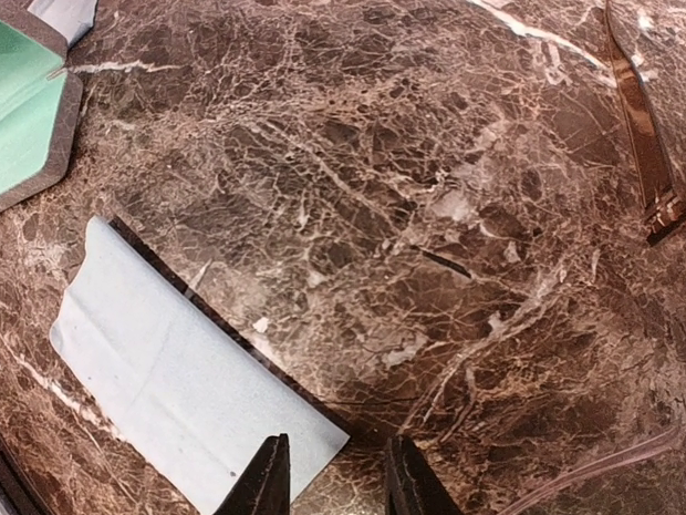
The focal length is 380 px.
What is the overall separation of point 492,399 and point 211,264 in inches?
4.25

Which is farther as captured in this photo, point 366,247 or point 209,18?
point 209,18

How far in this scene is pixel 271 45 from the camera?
14.3 centimetres

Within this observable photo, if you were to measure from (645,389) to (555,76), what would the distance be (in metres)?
0.12

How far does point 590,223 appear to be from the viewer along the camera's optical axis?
0.362ft

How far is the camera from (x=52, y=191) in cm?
15.9

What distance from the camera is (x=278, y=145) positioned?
13.5 centimetres

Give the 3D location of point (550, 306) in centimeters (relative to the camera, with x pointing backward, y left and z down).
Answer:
(-11.0, -6.7, 1.6)

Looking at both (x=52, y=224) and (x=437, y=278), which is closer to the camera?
(x=437, y=278)

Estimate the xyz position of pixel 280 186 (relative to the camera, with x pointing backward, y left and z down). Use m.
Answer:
(-0.133, 0.022, -0.025)

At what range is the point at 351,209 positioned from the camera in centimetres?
12.6

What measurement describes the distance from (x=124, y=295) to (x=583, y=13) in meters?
0.23

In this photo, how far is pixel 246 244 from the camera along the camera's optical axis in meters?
0.13

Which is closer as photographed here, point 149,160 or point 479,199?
point 479,199

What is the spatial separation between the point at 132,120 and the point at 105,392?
4.92 inches

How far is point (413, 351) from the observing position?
4.59 inches

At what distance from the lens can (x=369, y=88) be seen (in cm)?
13.1

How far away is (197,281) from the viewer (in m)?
0.13

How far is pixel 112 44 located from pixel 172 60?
0.192 feet

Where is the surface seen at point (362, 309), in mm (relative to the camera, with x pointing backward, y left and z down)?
(-121, -6, 17)

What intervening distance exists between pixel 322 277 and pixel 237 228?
37 mm
